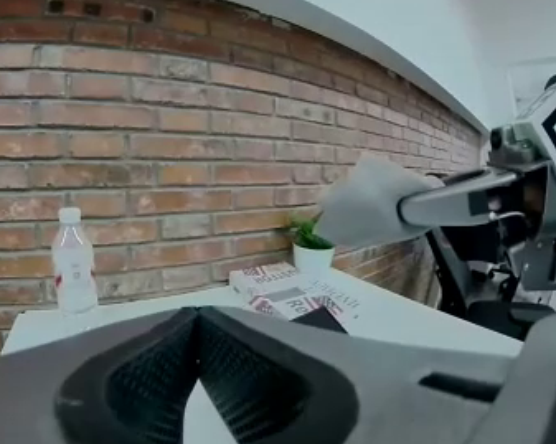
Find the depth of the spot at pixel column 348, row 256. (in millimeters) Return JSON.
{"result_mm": 932}
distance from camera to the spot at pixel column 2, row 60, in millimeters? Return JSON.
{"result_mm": 204}
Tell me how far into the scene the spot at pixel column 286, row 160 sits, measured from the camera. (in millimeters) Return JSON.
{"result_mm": 665}
